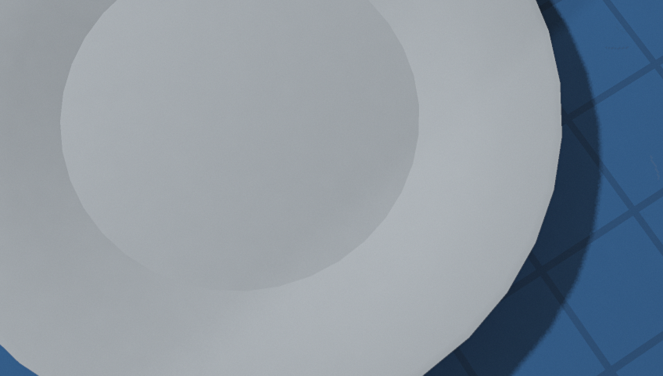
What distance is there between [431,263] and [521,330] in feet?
0.139

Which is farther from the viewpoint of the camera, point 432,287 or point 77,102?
point 77,102

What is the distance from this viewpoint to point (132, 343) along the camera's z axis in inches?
13.02

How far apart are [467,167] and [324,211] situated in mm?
55

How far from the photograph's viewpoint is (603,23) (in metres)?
0.380

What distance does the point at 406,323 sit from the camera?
332mm

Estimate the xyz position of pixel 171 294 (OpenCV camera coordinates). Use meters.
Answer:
(-0.057, 0.038, 0.343)

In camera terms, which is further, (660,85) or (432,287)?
(660,85)

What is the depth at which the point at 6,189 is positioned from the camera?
346 mm

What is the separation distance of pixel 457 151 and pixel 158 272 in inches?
4.68

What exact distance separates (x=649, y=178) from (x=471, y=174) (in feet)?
0.233

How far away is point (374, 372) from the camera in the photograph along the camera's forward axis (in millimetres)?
324

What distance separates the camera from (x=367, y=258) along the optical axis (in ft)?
1.139

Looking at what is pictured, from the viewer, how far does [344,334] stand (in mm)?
333

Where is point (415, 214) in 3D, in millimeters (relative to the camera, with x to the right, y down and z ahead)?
(31, 10, 351)

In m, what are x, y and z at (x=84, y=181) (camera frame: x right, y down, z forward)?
(-0.092, -0.002, 0.355)

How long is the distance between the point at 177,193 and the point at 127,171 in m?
0.021

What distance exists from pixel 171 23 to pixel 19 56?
0.059m

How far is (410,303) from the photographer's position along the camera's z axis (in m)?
0.335

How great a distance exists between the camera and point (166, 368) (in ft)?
1.073
